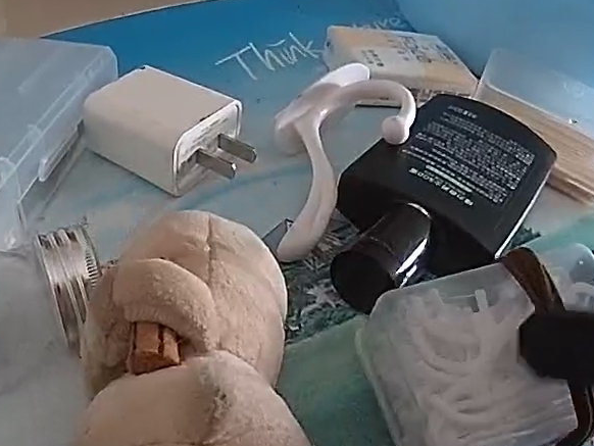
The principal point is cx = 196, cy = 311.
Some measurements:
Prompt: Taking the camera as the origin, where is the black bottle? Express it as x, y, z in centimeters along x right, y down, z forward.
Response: [7.6, -3.5, 18.9]

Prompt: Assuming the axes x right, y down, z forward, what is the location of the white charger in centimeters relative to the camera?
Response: [-1.2, -6.1, 20.3]

